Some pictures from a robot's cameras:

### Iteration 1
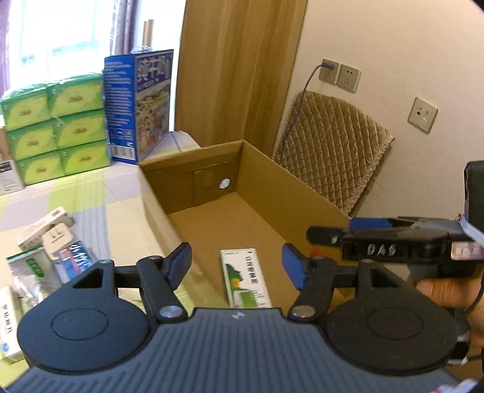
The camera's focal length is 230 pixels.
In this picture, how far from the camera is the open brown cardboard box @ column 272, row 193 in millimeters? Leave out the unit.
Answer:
413
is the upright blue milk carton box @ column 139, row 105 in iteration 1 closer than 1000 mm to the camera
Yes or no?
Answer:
Yes.

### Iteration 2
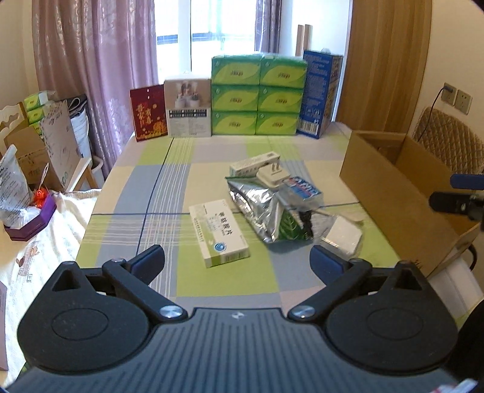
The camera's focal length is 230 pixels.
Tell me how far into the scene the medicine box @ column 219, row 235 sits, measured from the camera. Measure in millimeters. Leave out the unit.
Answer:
349
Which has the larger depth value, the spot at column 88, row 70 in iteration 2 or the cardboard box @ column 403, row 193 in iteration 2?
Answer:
spot at column 88, row 70 in iteration 2
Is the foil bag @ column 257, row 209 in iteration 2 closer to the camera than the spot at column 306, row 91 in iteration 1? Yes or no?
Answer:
Yes.
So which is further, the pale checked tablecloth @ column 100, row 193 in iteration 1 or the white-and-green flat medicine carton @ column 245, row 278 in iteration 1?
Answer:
pale checked tablecloth
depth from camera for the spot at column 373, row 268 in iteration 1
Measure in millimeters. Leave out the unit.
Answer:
83
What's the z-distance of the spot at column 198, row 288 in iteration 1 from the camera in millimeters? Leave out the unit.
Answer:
234
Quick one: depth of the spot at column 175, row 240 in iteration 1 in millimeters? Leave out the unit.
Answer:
238
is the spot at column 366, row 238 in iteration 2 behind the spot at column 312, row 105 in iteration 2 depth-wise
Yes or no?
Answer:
No.
